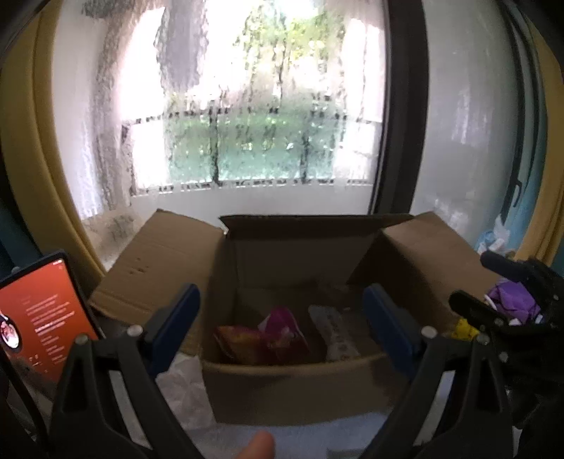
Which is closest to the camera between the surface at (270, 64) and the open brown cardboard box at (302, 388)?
open brown cardboard box at (302, 388)
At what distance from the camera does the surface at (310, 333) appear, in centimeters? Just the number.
30.3
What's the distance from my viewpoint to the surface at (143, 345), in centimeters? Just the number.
6.2
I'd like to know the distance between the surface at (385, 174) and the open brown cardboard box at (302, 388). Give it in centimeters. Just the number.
38.8
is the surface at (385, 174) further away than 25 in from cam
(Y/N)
N
